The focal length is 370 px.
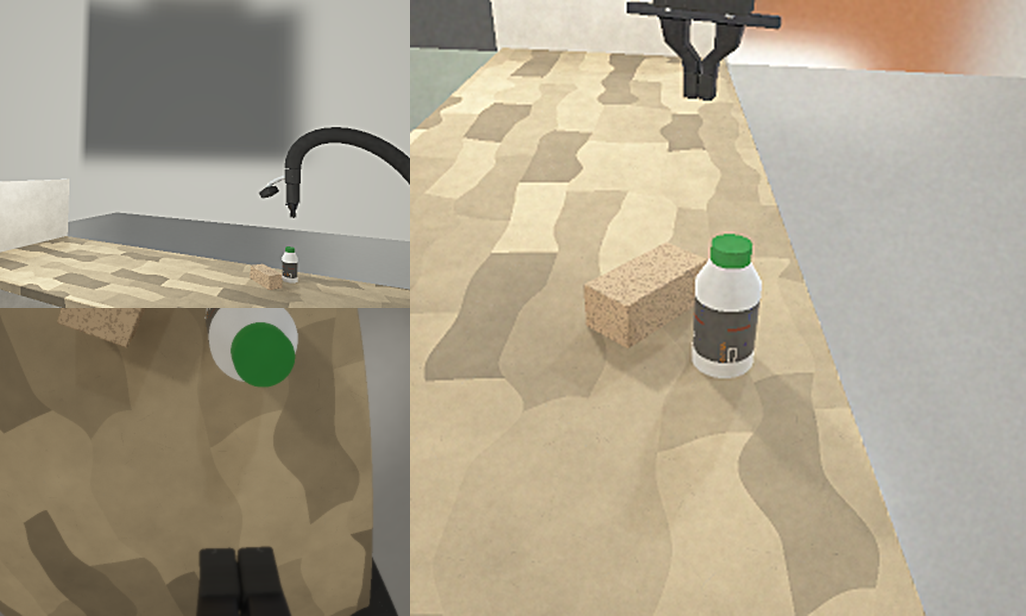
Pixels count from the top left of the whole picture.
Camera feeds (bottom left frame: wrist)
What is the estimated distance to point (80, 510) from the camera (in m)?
0.35

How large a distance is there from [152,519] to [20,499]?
0.448ft

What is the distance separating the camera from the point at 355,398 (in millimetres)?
298

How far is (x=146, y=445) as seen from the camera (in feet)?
1.04

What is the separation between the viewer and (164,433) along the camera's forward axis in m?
0.31

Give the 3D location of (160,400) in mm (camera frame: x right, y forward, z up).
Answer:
(-36, 294, 49)

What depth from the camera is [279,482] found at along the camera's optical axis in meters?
0.34

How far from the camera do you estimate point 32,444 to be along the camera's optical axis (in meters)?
0.31

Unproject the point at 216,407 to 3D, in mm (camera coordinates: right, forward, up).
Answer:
(10, 300, 44)

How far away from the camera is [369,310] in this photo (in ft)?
3.06

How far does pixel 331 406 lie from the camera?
30.1 cm

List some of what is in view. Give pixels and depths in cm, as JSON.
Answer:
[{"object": "bottle", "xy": [251, 336], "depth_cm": 16.5}]
